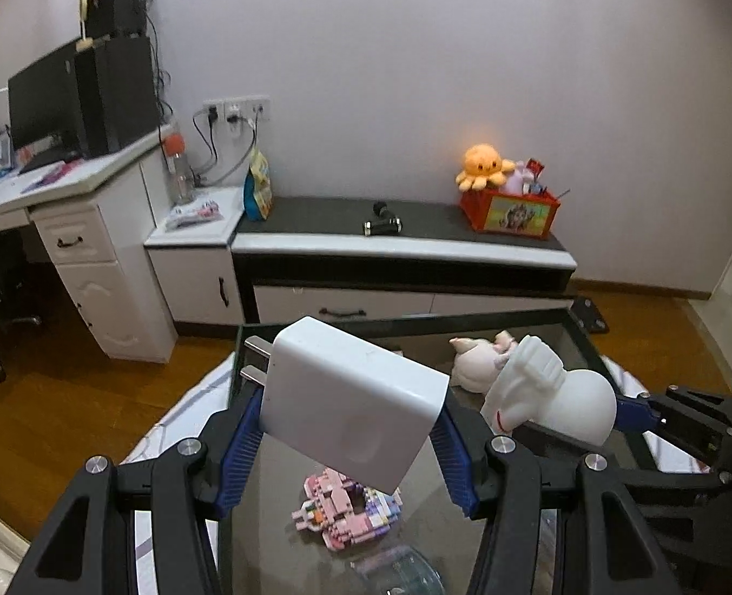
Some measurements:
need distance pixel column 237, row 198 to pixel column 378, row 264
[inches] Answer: 21.8
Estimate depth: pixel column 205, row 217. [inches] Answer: 37.9
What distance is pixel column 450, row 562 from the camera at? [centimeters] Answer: 15.6
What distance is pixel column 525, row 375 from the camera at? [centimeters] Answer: 13.3
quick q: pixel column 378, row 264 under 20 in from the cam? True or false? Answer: False.
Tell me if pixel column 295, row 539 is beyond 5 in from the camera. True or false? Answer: True.
